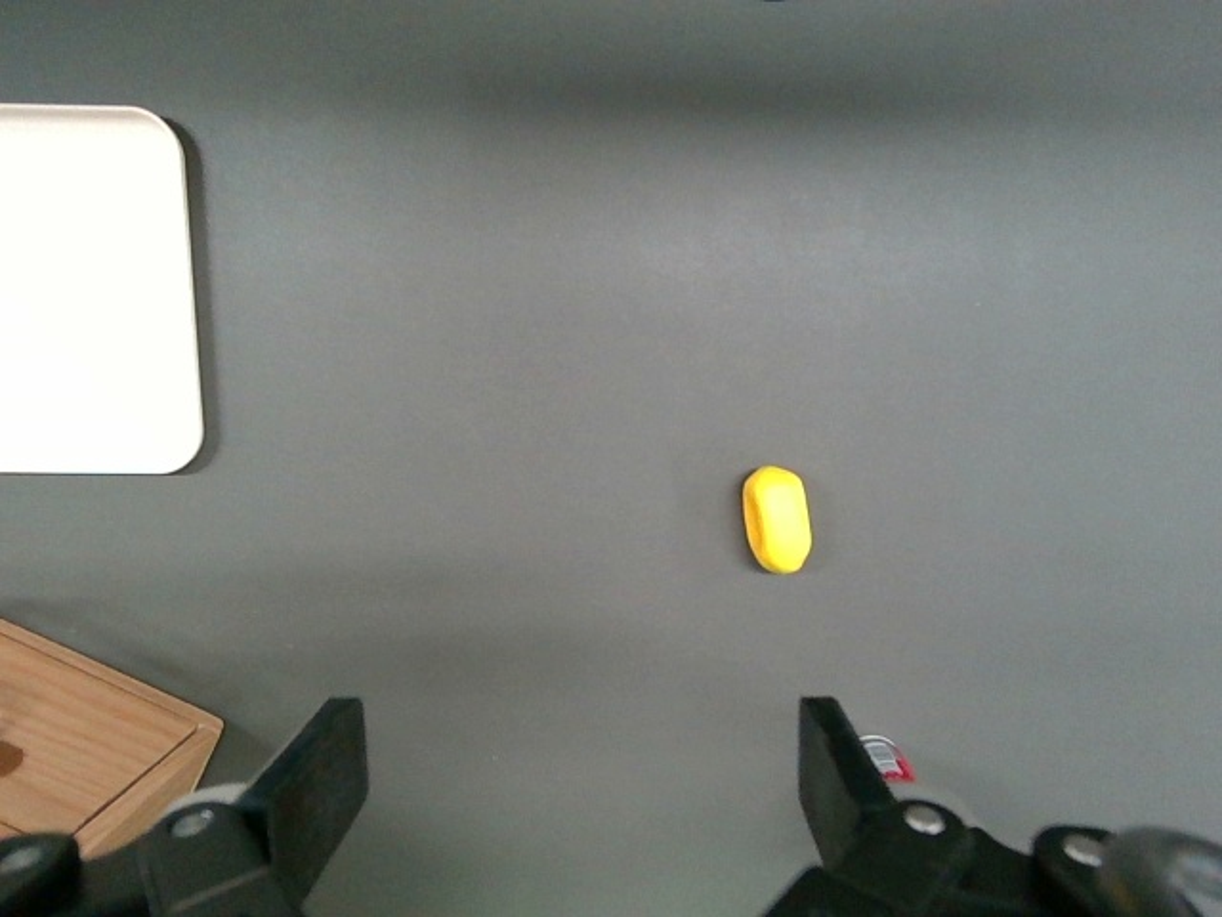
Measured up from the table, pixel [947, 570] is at 0.0 cm.
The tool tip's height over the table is 41.6 cm.
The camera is 56.1 cm above the table.
